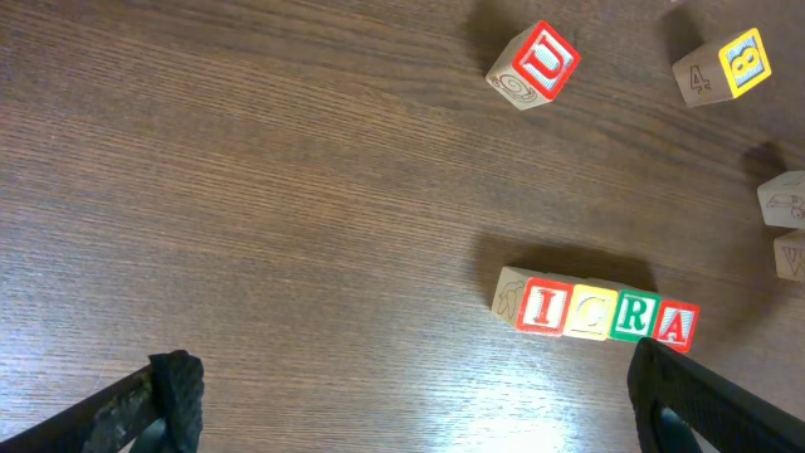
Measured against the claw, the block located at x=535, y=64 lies right.
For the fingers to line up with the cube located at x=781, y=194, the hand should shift 25.5 centimeters right.
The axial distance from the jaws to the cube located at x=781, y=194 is 18.4 centimeters.
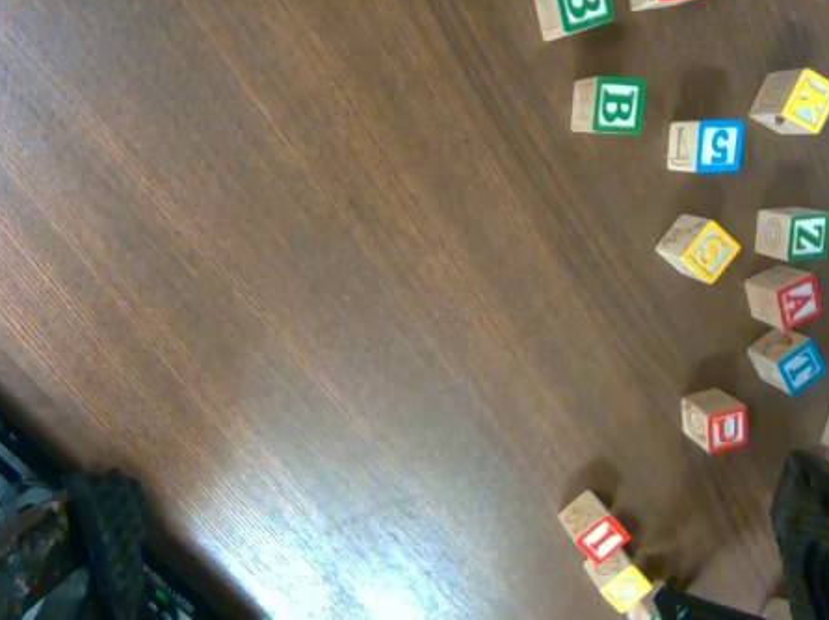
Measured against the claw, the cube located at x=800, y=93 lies right.
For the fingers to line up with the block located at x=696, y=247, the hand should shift 15.8 centimeters right.
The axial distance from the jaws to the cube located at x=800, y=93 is 30.5 centimeters.
